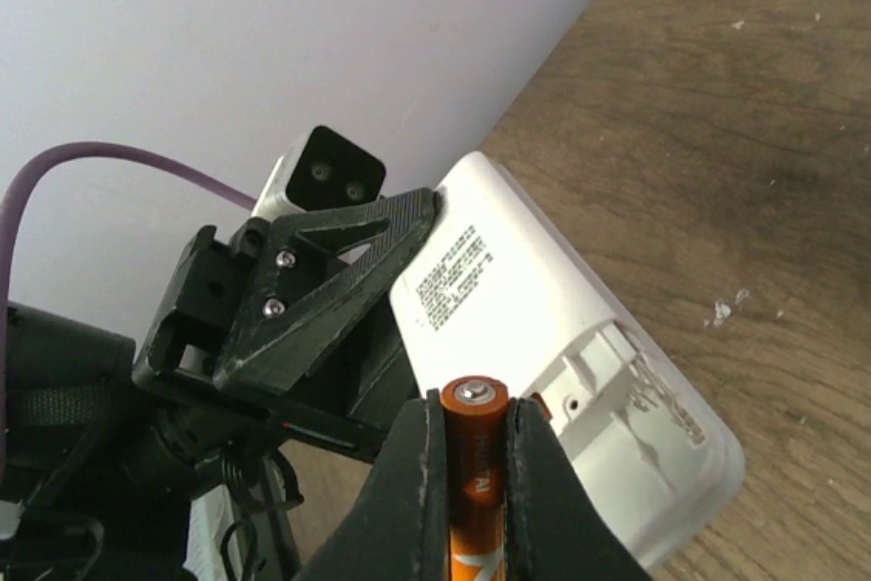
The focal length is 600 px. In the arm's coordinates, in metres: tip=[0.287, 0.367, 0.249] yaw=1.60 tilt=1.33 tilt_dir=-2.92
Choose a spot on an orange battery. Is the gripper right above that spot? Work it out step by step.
Orange battery: at (474, 400)
Spot straight below the gripper: (501, 437)
Offset right in the image ≈ 0.003 m
Offset up in the image ≈ 0.000 m
Image right, in the arm's axes = (cos(yaw), sin(yaw)) = (cos(1.60), sin(1.60)) = (-0.029, 1.000)
Image up, in the arm's axes = (-sin(yaw), cos(yaw)) = (-1.000, -0.029)
Move = offset right × image right + offset up × image up = 0.003 × (-0.029, 1.000) + 0.000 × (-1.000, -0.029) = (0.000, 0.003) m
Target = tip + move = (0.287, 0.367) + (0.000, 0.003) = (0.287, 0.370) m
Distance to move = √(0.000² + 0.003²) = 0.003 m
Lined up (within 0.02 m)? 0.003 < 0.02, so yes
